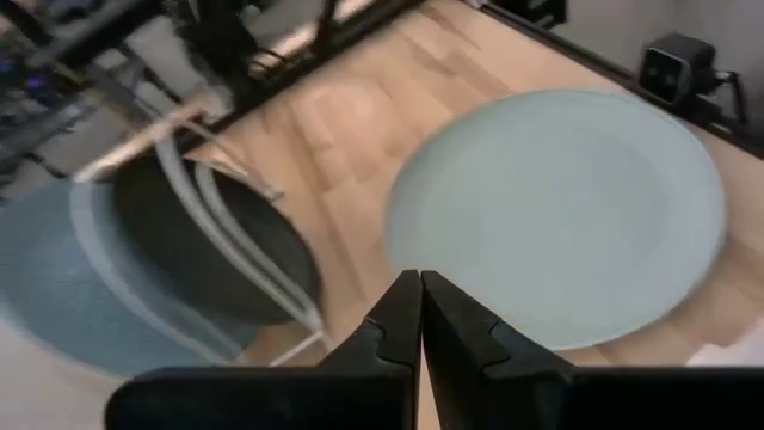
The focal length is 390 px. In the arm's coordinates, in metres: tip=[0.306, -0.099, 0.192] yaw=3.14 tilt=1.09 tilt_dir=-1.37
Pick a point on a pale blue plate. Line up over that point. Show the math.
Pale blue plate: pixel (561, 215)
Going straight down, the gripper lands: below the image
Error right in the image ~ 0.073 m
Error up in the image ~ 0.156 m
Image right, in the arm's axes = (cos(yaw), sin(yaw)) = (cos(3.14), sin(3.14)) = (-1.000, 0.002)
Image up, in the arm's axes = (-sin(yaw), cos(yaw)) = (-0.002, -1.000)
Move = error right * image right + error up * image up = 0.073 * (-1.000, 0.002) + 0.156 * (-0.002, -1.000) = (-0.073, -0.156) m
Goal = tip + move = (0.306, -0.099) + (-0.073, -0.156) = (0.233, -0.255) m
Length of the move = sqrt((-0.073)**2 + (-0.156)**2) = 0.172 m
Lined up before moving (within 0.02 m)? 0.172 >= 0.02, so no
